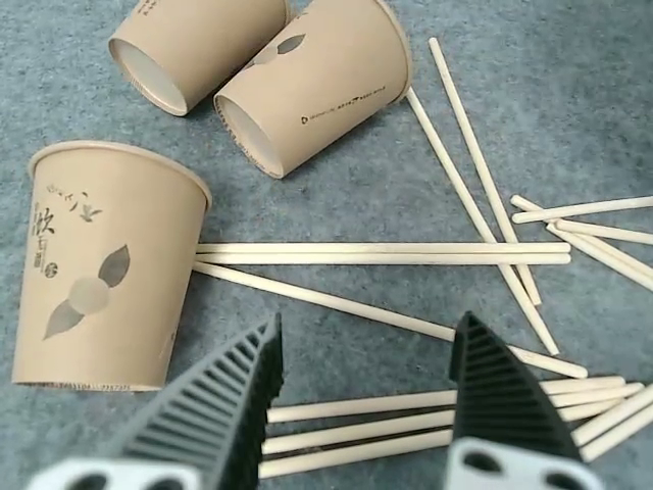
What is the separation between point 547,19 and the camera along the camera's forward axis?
27.1 centimetres

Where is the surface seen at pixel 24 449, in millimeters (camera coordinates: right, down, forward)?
(-104, 75, 166)

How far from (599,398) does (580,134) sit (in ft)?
0.44

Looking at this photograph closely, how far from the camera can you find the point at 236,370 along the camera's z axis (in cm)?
10.6

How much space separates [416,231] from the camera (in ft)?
0.70

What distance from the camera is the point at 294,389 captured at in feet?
0.61

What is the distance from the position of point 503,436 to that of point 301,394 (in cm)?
10.7

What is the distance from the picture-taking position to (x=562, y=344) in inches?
8.01

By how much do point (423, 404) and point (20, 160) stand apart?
0.671ft

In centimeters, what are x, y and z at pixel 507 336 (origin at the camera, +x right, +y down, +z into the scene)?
(8.3, 4.2, 20.2)

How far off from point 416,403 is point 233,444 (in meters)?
0.12

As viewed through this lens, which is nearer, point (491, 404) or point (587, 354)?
point (491, 404)

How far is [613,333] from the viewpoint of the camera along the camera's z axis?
0.21 m

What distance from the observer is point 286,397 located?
0.18 m

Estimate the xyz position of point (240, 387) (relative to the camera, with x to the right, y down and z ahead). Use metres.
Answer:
(-0.016, 0.032, 0.101)

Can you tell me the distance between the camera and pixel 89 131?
22.0 centimetres

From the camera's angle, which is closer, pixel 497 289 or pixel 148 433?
pixel 148 433

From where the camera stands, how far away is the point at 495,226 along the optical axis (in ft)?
0.72

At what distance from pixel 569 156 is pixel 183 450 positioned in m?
0.23

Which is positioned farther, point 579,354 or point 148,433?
point 579,354

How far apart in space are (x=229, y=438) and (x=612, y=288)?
201 mm
